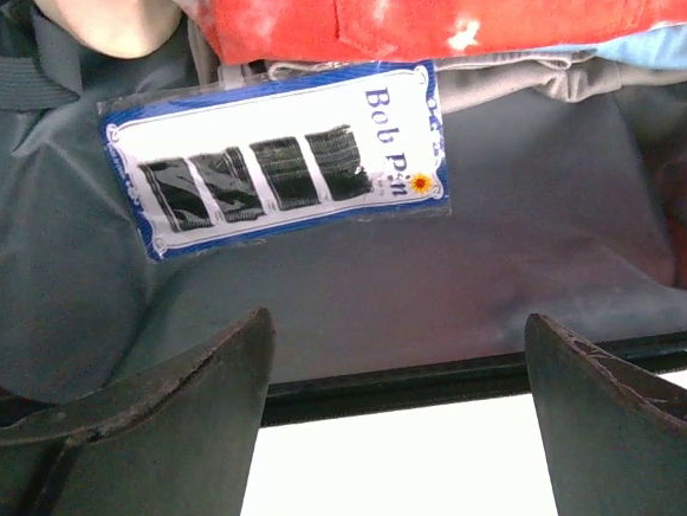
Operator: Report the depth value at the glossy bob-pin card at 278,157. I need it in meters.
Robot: 0.267 meters
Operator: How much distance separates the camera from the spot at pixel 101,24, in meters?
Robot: 0.247 meters
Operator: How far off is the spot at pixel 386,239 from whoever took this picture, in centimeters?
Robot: 27.3 centimeters
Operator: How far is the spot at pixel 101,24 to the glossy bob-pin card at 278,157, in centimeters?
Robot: 9.7 centimeters
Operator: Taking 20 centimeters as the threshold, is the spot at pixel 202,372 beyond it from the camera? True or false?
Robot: false
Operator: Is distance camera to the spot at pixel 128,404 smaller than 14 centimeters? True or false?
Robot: true
